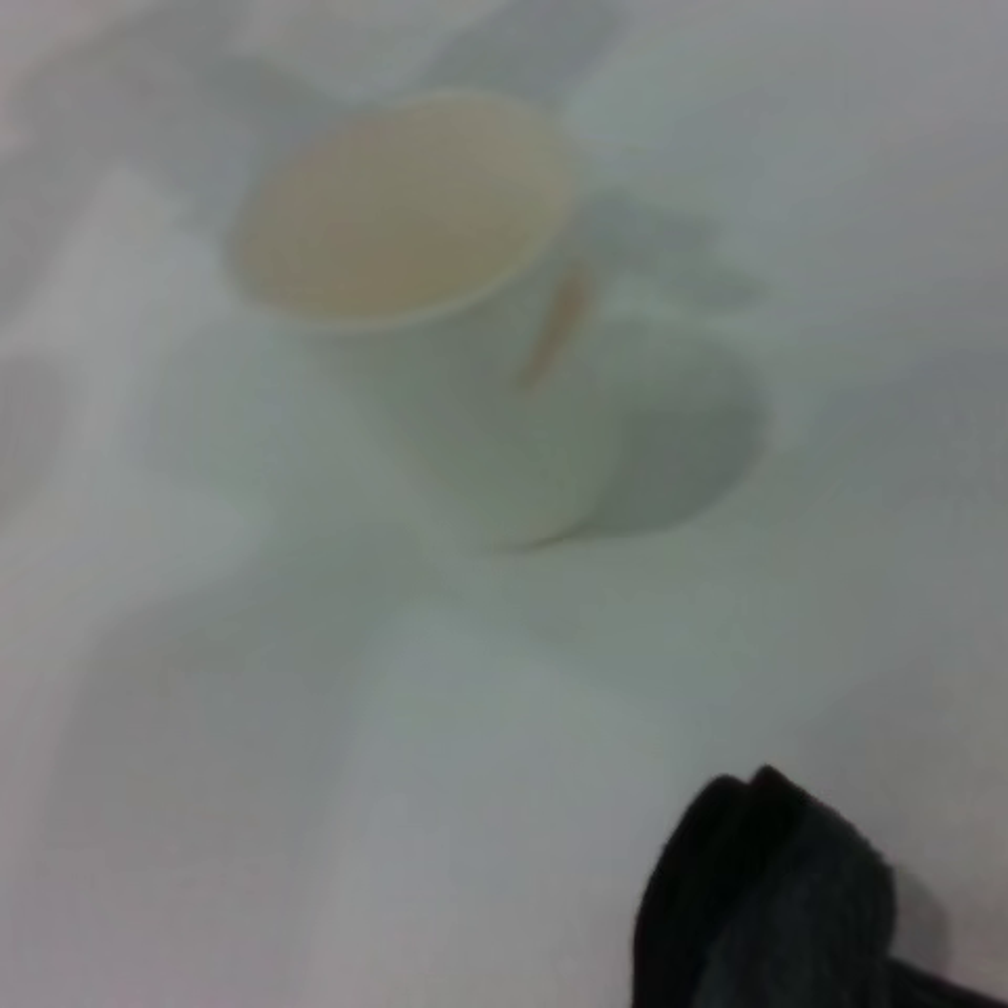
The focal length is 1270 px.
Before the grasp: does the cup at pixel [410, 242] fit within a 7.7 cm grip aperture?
yes
